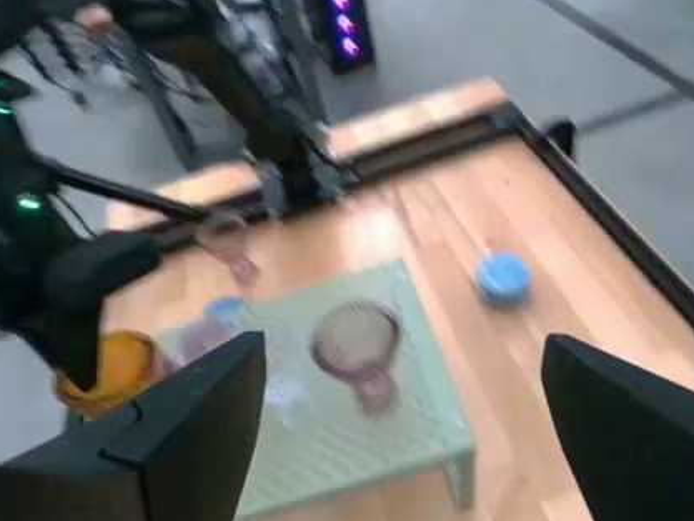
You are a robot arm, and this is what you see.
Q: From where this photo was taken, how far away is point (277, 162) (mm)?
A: 840 mm
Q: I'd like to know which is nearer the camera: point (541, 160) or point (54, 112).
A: point (541, 160)
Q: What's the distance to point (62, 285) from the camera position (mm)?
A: 333 mm
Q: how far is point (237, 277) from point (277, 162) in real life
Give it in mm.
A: 191 mm
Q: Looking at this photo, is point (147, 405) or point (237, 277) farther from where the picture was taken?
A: point (237, 277)
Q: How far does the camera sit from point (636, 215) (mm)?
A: 1799 mm
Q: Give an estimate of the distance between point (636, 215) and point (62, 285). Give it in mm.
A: 1875 mm
